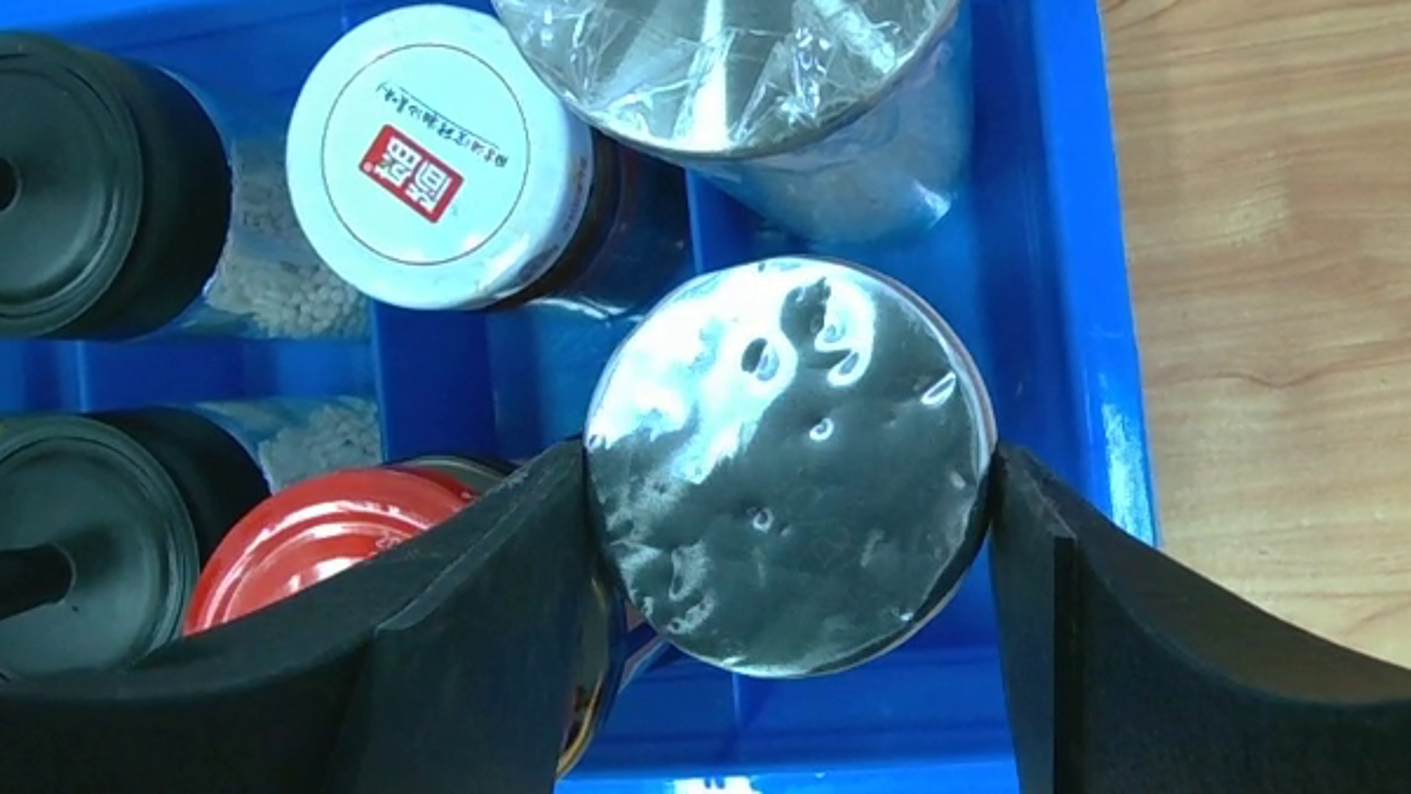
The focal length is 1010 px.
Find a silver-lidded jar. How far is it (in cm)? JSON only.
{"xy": [790, 421], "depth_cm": 13.3}
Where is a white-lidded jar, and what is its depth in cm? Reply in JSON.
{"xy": [451, 177], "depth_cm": 20.0}
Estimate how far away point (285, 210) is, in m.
0.23
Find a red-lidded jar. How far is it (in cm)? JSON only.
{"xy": [348, 515], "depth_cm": 15.8}
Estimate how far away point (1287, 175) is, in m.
0.28
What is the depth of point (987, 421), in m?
0.13
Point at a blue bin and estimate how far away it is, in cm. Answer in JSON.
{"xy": [881, 738], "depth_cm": 21.5}
